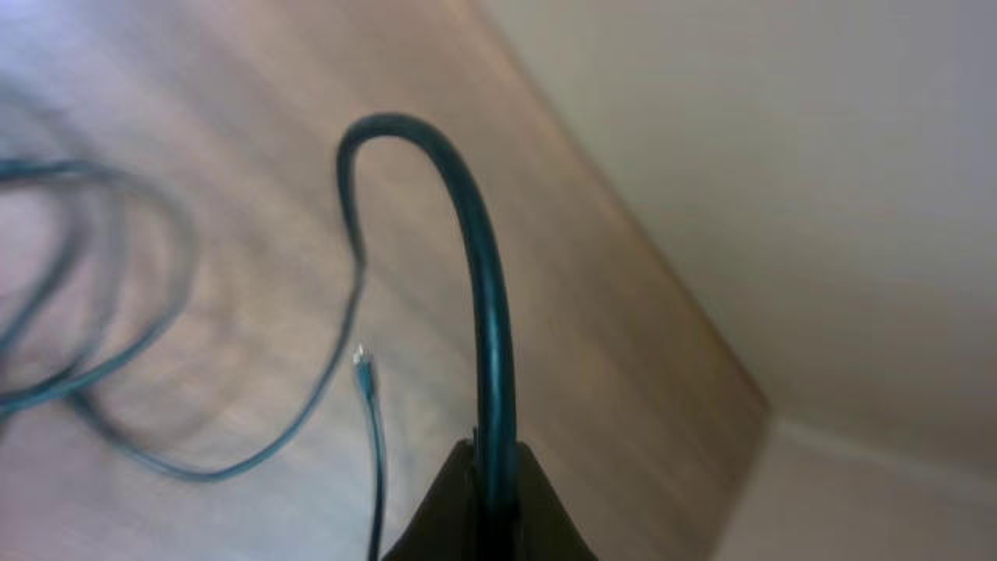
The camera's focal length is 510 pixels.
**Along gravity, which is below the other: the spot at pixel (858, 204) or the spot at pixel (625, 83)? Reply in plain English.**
Of the spot at pixel (858, 204) and the spot at pixel (625, 83), the spot at pixel (625, 83) is lower.

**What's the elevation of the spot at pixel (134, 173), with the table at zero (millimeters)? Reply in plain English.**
Relative to the table, the height of the spot at pixel (134, 173) is 0 millimetres.

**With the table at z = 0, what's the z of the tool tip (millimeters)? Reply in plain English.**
The fingertips are 318 millimetres off the table.

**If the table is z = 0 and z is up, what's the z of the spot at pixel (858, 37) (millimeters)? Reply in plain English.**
The spot at pixel (858, 37) is 256 millimetres above the table.

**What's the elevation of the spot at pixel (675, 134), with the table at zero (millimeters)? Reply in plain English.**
Relative to the table, the height of the spot at pixel (675, 134) is 109 millimetres.

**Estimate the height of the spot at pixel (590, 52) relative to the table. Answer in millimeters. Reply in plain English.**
Measured up from the table, the spot at pixel (590, 52) is at 79 millimetres.

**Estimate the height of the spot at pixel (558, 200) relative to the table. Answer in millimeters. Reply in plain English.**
The spot at pixel (558, 200) is 0 millimetres above the table.

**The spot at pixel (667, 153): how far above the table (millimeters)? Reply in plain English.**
Relative to the table, the height of the spot at pixel (667, 153) is 90 millimetres.

